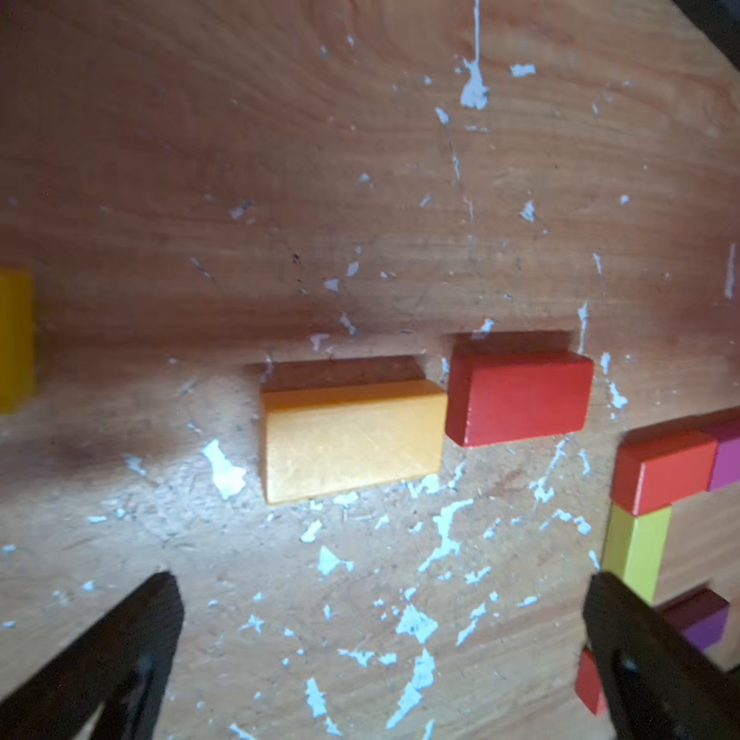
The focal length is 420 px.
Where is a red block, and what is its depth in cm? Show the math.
Location: (520, 398)
Edges: (518, 355), (521, 439)
Size in pixels = √((521 - 518)² + (439 - 355)²) = 84 px
Real size ≈ 3.1 cm
Depth = focal length · real size / size in pixels = 420 · 3.1 / 84 = 15.5 cm
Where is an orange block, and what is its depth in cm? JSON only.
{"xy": [353, 438], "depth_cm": 12.8}
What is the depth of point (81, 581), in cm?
12.0
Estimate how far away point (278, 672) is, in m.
0.156
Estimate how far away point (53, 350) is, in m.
0.105
